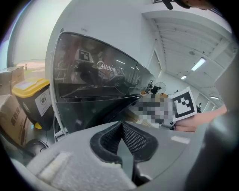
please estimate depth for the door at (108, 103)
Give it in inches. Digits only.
6.8
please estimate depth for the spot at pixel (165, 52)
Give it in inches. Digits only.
79.3
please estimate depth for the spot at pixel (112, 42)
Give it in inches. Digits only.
27.2
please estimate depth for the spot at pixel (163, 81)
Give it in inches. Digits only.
154.4
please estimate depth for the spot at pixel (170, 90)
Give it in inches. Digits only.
137.0
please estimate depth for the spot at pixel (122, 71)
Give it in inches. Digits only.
5.7
